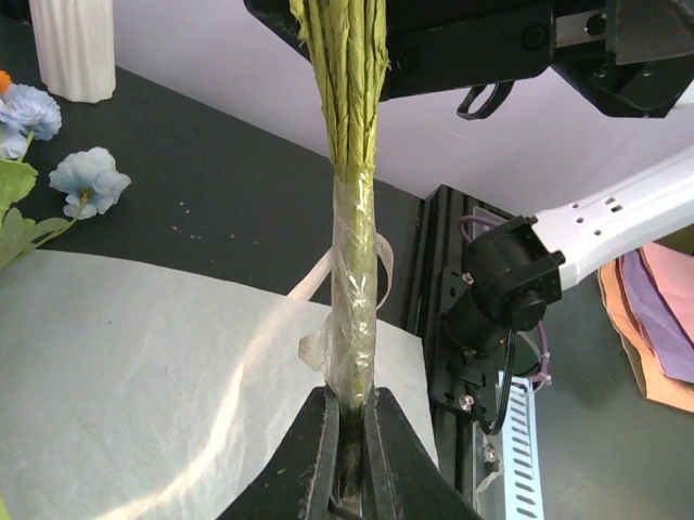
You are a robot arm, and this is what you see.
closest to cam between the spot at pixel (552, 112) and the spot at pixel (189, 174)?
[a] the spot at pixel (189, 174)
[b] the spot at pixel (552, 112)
a
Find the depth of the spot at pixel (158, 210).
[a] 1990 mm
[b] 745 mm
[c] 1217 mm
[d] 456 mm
d
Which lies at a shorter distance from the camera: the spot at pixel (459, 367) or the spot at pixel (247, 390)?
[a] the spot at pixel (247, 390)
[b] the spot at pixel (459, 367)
a
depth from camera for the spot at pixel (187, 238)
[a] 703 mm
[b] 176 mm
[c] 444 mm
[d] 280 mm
c
